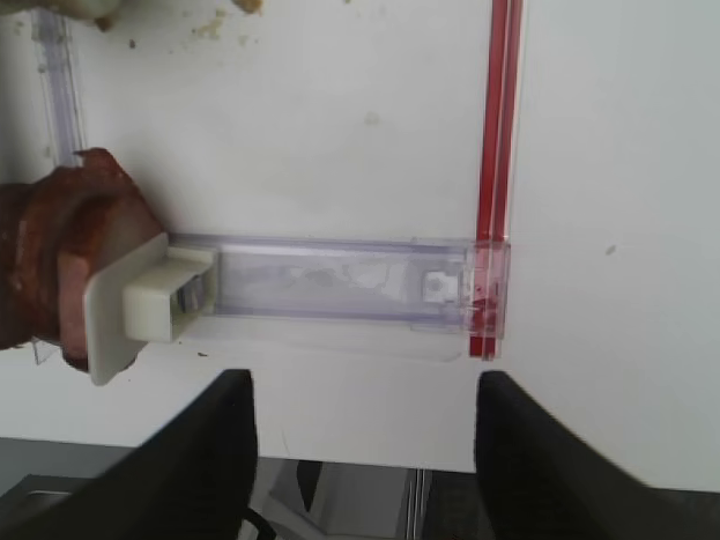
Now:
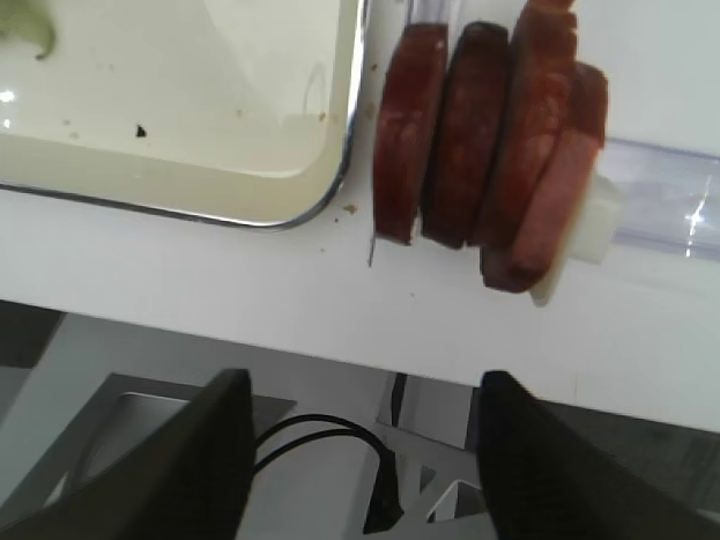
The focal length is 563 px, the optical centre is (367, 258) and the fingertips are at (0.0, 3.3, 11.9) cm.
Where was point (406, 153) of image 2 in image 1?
out of view
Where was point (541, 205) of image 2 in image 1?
[65, 310]
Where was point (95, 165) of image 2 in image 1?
out of view
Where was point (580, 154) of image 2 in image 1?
[78, 270]
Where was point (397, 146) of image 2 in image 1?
out of view
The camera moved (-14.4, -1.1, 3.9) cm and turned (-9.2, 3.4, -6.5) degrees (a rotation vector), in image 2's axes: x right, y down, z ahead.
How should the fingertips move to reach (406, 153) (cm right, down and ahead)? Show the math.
In image 1: out of view, so can't triangulate
Depth by eye ≈ 12.4 cm
Right of the camera = (x - centre x) × depth / focal length = (406 - 367) × 12.4 / 563 = 0.9 cm
Down from the camera = (y - centre y) × depth / focal length = (153 - 258) × 12.4 / 563 = -2.3 cm
Offset = (right, down, depth) - fingertips = (0.9, -2.3, 12.4) - (0.0, 3.3, 11.9) = (0.9, -5.6, 0.5) cm
Between the fingers? no
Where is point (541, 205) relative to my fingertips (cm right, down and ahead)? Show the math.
In image 1: (65, 310)
Lens distortion: small
With the camera's turn undone = (65, 310) rotated by (9.2, -3.4, 6.5) degrees = (21, 182)
Parallax in x = 21 - 541 = -520 px
Pixels from centre = 21 - 367 = -346 px
Depth = (focal length × move right - pixels from centre × move ahead) / parallax = (563 × (-14.4) - (-346) × 3.9) / (-520) = (-8107.2 - (-1349.4)) / (-520) = -6757.8 / (-520) = 13.0 cm
Right of the camera = (x - centre x) × depth / focal length = (541 - 367) × 13.0 / 563 = 4.0 cm
Down from the camera = (y - centre y) × depth / focal length = (205 - 258) × 13.0 / 563 = -1.2 cm
Offset = (right, down, depth) - fingertips = (4.0, -1.2, 13.0) - (0.0, 3.3, 11.9) = (4.0, -4.5, 1.1) cm
Between the fingers? no
